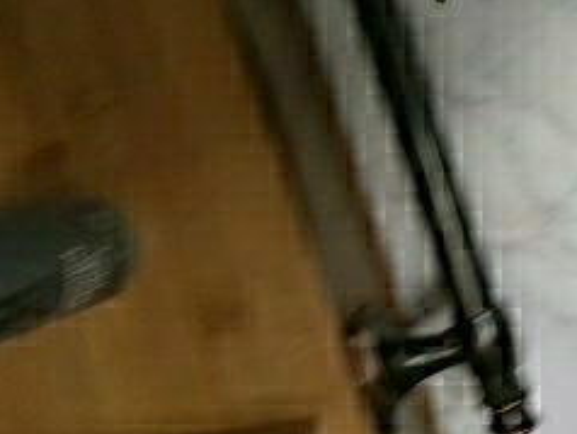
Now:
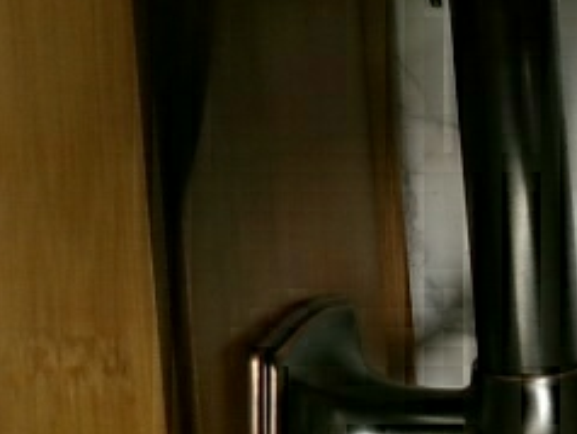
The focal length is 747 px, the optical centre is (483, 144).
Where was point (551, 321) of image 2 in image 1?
[478, 289]
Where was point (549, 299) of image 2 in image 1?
[475, 280]
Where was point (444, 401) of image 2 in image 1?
[437, 338]
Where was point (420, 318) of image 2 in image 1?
[405, 314]
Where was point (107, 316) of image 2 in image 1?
[303, 324]
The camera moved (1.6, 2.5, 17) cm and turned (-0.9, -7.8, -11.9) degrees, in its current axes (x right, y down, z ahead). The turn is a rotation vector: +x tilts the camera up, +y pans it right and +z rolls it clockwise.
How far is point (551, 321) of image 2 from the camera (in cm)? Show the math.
Same point in image 1: (478, 289)
Lens distortion: small
With the camera's turn undone = (478, 289) rotated by (0.9, 7.8, 11.9) degrees = (551, 284)
Disparity in y = 284 - 321 = -37 px
Pixels from centre = 284 - 144 = 140 px
Depth = (focal length * move down - pixels from centre * move ahead) / disparity = (747 * 2.5 - 140 * 17) / (-37) = (1867.5 - 2380) / (-37) = -512.5 / (-37) = 13.9 cm
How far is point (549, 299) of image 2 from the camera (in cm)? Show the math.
Same point in image 1: (475, 280)
Lens distortion: small
With the camera's turn undone = (475, 280) rotated by (0.9, 7.8, 11.9) degrees = (549, 275)
Disparity in y = 275 - 299 = -24 px
Pixels from centre = 275 - 144 = 131 px
Depth = (focal length * move down - pixels from centre * move ahead) / disparity = (747 * 2.5 - 131 * 17) / (-24) = (1867.5 - 2227) / (-24) = -359.5 / (-24) = 15.0 cm
